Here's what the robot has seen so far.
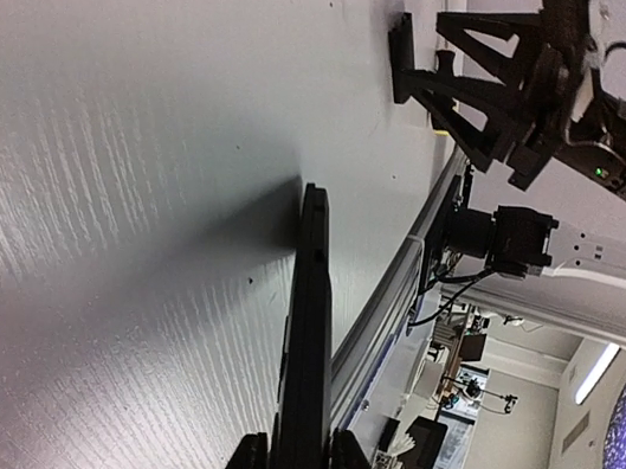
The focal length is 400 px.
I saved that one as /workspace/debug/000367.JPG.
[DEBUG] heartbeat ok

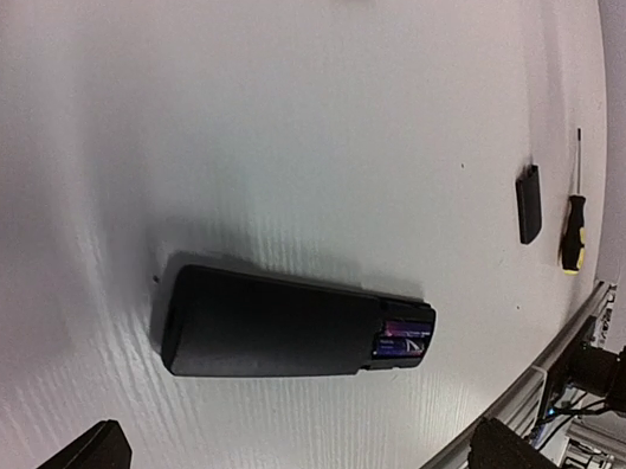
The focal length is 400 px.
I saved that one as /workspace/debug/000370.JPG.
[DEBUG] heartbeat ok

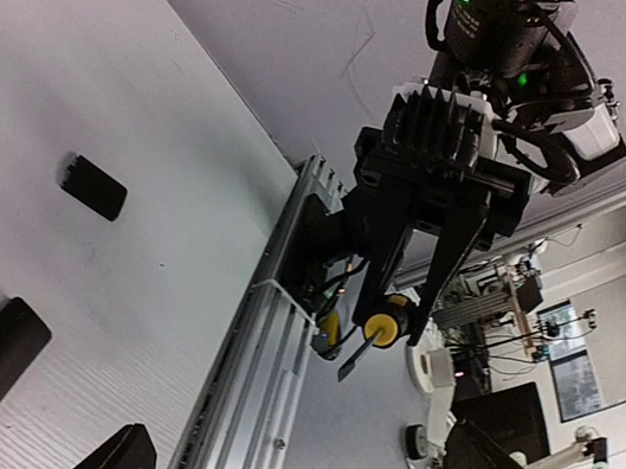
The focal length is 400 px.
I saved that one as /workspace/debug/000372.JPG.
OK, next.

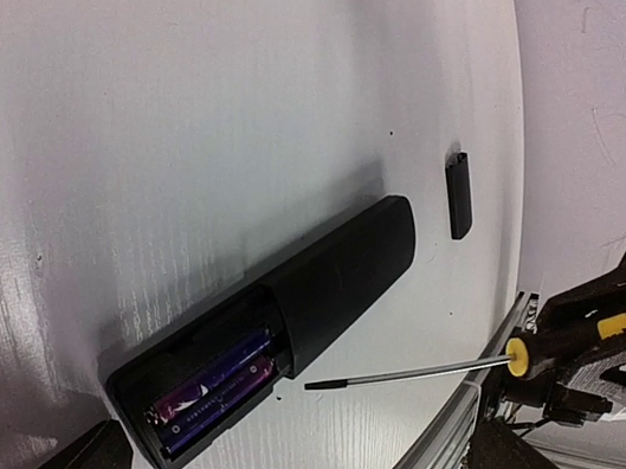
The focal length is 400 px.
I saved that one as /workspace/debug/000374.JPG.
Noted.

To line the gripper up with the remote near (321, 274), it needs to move 8mm to the right.
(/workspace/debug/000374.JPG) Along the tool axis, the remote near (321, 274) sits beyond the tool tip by 60mm.
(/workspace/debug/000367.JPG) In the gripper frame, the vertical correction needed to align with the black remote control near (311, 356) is 23mm up.
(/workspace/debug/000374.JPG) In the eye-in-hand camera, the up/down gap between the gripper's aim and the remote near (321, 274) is 18mm up.
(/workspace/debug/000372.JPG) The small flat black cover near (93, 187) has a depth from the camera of 313mm.
